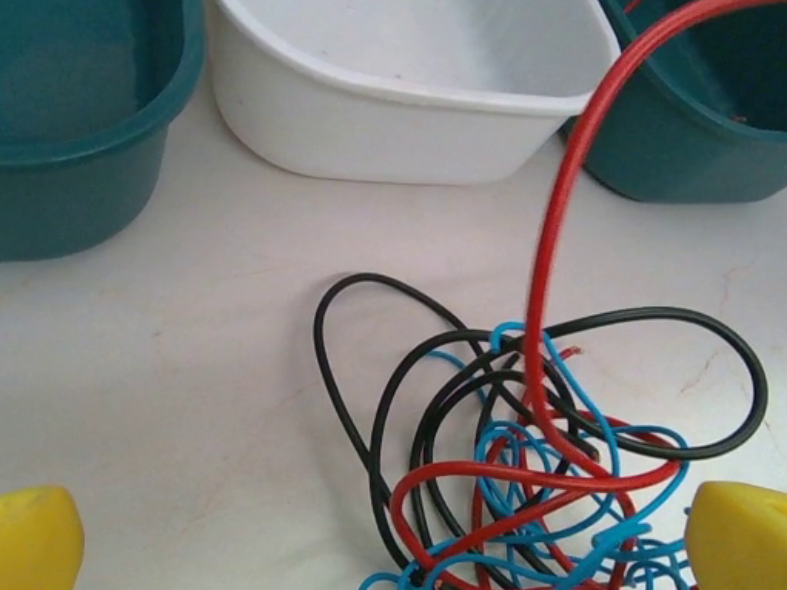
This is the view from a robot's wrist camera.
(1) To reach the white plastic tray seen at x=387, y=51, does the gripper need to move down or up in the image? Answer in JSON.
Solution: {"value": "up"}
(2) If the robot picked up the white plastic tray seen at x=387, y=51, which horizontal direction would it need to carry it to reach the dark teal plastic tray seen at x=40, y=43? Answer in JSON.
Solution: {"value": "left"}
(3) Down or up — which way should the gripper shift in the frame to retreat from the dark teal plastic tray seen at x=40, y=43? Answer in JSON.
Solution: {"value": "down"}
